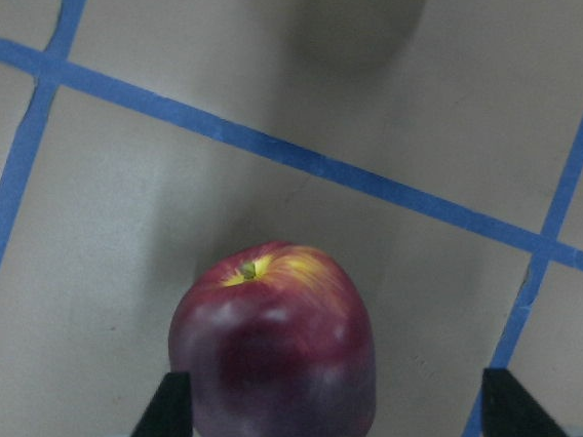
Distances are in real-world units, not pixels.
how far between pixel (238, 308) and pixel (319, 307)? 2.7 centimeters
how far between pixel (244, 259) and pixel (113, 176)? 6.5 centimeters
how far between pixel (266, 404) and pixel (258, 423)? 0.7 centimeters
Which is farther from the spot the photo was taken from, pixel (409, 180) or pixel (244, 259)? pixel (409, 180)
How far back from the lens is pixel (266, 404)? 15.6 centimeters
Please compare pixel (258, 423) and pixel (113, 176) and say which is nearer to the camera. pixel (258, 423)
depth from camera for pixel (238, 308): 15.9 centimeters
